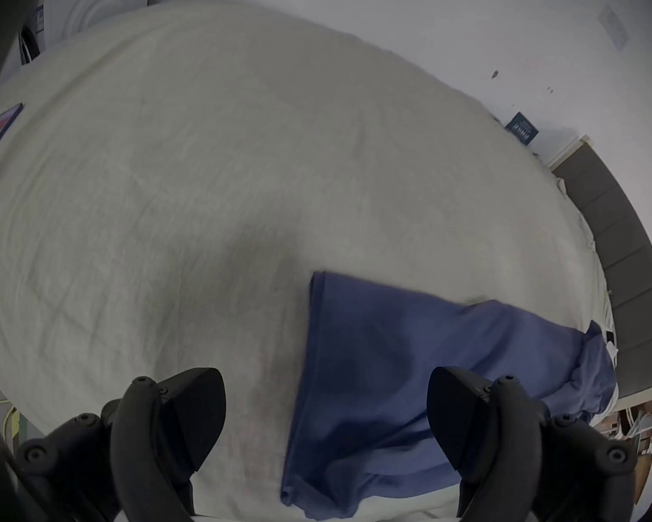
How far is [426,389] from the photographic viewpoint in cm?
14.7

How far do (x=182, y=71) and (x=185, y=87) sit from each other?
1.94 inches

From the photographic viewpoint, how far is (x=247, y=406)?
0.365 feet

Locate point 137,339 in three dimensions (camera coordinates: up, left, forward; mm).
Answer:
(-44, 105, 103)

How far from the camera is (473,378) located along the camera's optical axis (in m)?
0.076

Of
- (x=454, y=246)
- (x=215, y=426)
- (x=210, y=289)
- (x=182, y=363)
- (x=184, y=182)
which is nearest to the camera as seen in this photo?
(x=215, y=426)

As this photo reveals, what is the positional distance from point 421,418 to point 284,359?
10.6cm

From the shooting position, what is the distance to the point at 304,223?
0.567 ft

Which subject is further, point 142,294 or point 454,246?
point 454,246

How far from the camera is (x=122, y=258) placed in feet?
0.380

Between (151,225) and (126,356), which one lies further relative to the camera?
(151,225)

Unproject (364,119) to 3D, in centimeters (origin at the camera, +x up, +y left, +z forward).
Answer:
(18.0, -4.8, 27.0)

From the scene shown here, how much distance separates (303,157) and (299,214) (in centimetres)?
6.5

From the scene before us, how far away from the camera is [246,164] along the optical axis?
178 millimetres

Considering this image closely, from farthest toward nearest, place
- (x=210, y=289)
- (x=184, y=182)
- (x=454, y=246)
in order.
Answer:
(x=454, y=246), (x=184, y=182), (x=210, y=289)

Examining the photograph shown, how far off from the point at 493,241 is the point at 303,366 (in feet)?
0.931

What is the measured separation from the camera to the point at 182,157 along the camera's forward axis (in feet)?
0.526

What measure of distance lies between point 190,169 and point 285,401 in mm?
174

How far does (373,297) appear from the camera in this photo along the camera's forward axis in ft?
0.533

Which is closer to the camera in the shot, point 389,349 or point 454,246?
point 389,349

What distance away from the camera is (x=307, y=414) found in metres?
0.119

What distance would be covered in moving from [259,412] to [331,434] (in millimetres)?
44

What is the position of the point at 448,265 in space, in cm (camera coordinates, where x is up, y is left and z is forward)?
(-0.4, -11.6, 21.0)
